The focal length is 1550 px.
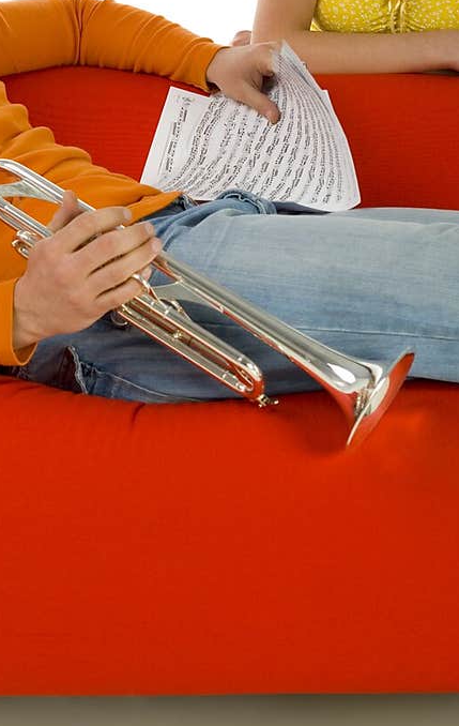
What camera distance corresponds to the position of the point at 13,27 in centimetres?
227

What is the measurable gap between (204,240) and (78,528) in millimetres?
408

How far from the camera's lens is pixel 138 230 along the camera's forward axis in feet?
5.14

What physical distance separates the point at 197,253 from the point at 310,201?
0.38 meters

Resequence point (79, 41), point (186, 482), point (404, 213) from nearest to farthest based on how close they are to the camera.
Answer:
point (186, 482)
point (404, 213)
point (79, 41)

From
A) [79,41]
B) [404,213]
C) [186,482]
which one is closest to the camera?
[186,482]

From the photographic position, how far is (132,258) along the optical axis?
5.12ft

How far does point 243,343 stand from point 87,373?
0.19m

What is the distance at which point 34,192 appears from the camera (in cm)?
169

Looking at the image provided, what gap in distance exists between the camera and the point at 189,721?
1862mm

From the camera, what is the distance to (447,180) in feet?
7.83

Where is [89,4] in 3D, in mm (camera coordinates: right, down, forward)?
(-220, -564, 2400)

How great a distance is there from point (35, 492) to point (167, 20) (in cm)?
105

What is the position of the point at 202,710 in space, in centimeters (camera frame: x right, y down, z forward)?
(-3, 41, 189)

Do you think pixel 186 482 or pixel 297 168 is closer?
pixel 186 482

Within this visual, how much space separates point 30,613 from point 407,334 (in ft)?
1.67

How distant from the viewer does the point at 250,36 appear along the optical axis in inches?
102

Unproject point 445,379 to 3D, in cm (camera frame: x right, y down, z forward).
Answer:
(24, 2, 173)

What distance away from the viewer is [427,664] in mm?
1701

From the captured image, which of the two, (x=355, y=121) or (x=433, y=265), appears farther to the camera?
(x=355, y=121)

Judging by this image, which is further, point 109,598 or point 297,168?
point 297,168

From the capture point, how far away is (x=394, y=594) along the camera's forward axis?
167cm

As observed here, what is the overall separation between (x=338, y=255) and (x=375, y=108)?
706 millimetres
